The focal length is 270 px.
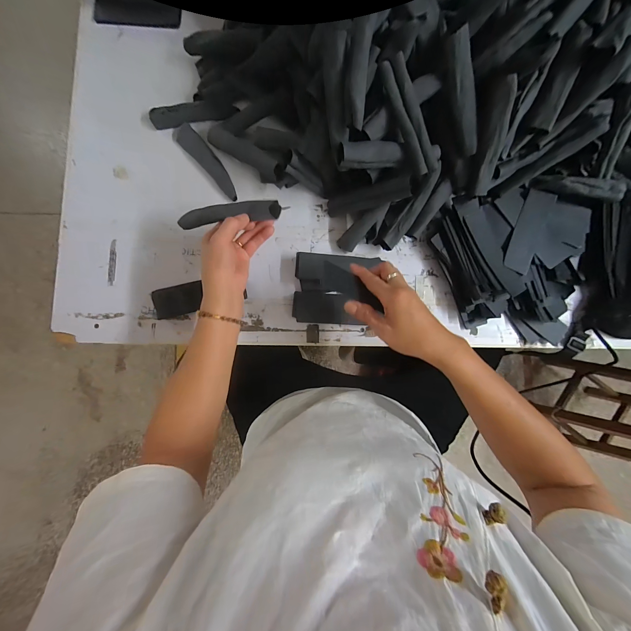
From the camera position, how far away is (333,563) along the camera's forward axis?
182 mm

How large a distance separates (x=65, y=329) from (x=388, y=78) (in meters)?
0.620

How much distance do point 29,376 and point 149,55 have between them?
4.402 ft

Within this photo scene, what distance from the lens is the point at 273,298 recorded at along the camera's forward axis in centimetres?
47.9

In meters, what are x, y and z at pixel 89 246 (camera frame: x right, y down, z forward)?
(-0.387, -0.118, 0.468)

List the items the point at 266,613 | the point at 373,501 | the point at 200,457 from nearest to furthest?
the point at 266,613
the point at 373,501
the point at 200,457

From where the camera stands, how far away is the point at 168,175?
0.484 meters

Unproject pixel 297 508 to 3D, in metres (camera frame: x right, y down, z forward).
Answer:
(-0.014, 0.149, 0.210)

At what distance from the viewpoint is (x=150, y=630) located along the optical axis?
16.0 cm

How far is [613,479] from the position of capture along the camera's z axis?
1.268 metres

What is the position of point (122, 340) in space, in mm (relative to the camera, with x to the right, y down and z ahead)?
(-323, 41, 457)

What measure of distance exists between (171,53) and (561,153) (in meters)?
0.689

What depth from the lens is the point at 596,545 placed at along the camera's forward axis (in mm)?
223

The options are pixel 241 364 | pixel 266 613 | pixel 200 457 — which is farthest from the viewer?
pixel 241 364

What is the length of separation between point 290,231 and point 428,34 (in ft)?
1.075

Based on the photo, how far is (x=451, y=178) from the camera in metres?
0.453

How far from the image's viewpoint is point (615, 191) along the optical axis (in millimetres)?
444

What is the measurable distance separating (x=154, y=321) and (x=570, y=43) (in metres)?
0.740

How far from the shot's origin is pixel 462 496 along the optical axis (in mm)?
221

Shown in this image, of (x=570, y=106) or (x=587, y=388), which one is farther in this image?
(x=587, y=388)

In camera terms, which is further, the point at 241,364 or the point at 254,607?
the point at 241,364

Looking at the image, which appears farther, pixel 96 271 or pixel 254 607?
pixel 96 271

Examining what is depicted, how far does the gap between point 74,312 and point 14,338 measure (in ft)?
3.525
